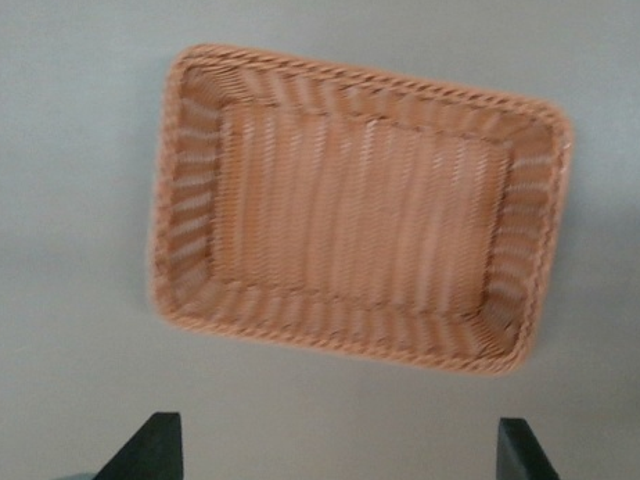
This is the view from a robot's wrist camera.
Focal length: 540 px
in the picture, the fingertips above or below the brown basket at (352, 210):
below
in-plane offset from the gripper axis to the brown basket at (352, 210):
left 1.1 centimeters and up 6.3 centimeters
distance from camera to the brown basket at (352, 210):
52.1 centimeters
